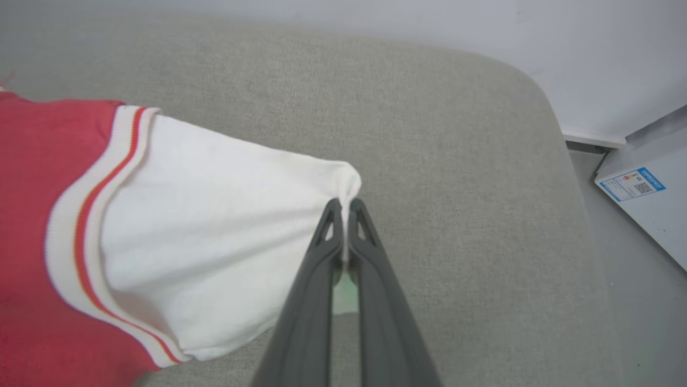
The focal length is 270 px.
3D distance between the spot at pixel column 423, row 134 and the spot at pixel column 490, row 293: 15 centimeters.
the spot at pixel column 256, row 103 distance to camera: 23 centimeters.
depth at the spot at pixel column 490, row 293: 20 centimeters.
